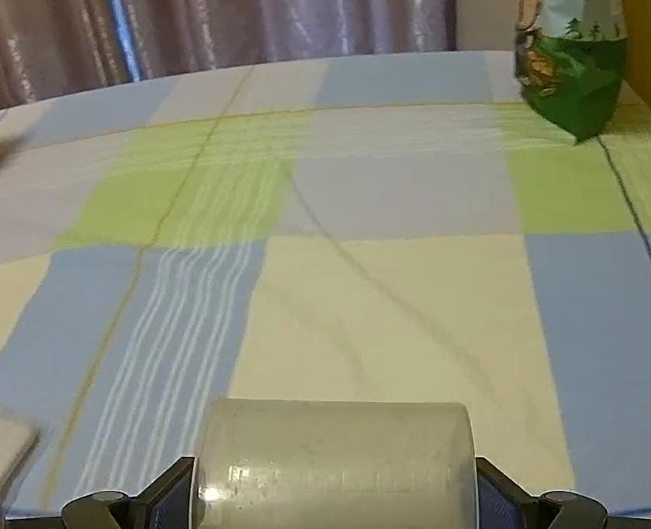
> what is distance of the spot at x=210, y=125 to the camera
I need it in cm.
45.6
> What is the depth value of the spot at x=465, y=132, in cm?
40.4
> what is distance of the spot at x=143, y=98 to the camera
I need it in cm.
52.6
